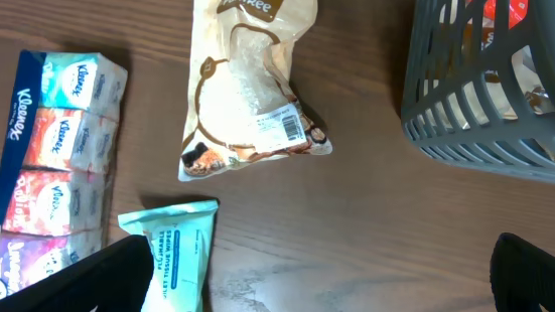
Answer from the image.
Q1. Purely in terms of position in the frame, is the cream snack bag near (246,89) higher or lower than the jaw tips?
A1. higher

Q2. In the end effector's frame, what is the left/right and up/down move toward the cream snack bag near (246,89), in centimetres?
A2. left 6.0 cm, down 2.7 cm

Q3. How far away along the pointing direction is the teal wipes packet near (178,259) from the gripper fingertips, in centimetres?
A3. 14.3 cm

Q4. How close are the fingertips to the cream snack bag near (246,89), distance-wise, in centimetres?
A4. 25.4 cm

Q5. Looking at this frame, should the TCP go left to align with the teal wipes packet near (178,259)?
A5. yes

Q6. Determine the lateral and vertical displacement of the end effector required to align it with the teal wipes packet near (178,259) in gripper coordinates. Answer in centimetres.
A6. left 11.4 cm, down 15.2 cm

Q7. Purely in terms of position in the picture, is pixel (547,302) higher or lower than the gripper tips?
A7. lower

